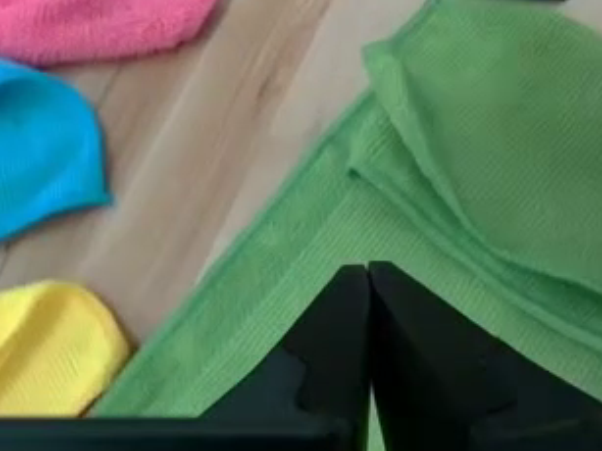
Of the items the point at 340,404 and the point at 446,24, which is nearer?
the point at 340,404

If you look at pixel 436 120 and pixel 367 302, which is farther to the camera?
pixel 436 120

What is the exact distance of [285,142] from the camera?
0.821 feet

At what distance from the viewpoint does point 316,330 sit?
0.08 meters

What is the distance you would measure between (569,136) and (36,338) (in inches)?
8.20

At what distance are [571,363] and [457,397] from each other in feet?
0.54

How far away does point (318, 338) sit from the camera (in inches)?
3.01

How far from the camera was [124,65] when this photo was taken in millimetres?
274

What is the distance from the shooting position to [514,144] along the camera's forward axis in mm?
235

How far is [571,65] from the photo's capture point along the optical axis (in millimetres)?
243

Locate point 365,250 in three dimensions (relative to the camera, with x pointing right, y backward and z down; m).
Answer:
(0.023, -0.230, 0.008)

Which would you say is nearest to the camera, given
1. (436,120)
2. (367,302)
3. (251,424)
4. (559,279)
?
(251,424)

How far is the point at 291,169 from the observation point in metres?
0.25

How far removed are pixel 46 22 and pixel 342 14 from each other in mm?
128

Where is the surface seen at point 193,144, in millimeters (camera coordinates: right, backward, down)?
(-44, -256, -33)

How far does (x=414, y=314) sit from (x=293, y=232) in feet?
0.50

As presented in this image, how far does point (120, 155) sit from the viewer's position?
0.26 m

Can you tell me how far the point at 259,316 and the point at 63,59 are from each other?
0.14 metres

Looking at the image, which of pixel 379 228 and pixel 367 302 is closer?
pixel 367 302

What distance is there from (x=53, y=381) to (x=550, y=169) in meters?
0.19

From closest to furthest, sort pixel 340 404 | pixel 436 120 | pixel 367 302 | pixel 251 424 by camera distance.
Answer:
pixel 251 424 < pixel 340 404 < pixel 367 302 < pixel 436 120

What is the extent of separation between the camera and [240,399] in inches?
2.48

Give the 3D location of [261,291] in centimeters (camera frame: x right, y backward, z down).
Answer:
(-1.4, -23.0, 2.3)
